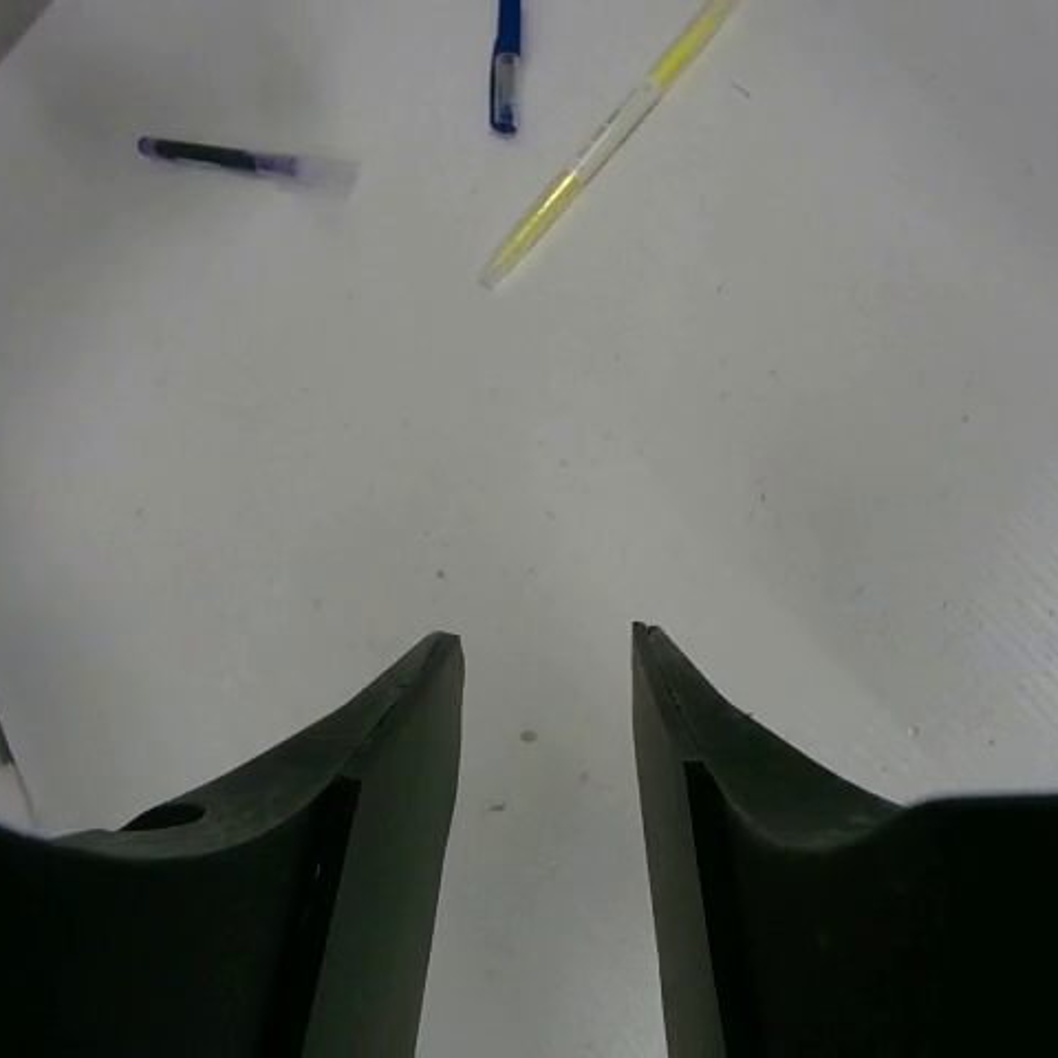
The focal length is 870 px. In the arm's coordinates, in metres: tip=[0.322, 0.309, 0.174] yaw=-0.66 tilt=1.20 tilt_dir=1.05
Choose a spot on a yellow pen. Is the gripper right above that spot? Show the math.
Yellow pen: pixel (640, 104)
Where the gripper would land: (723, 720)
Gap right in the image: about -0.015 m
Gap up in the image: about 0.235 m
Image right, in the arm's axes = (cos(yaw), sin(yaw)) = (cos(-0.66), sin(-0.66)) = (0.790, -0.613)
Image up, in the arm's axes = (-sin(yaw), cos(yaw)) = (0.613, 0.790)
Move = gap right * image right + gap up * image up = -0.015 * (0.790, -0.613) + 0.235 * (0.613, 0.790) = (0.132, 0.195) m
New position = tip + move = (0.322, 0.309) + (0.132, 0.195) = (0.454, 0.504) m
Distance to move = sqrt(0.132^2 + 0.195^2) = 0.235 m
Lined up (within 0.02 m)? 0.235 >= 0.02, so no
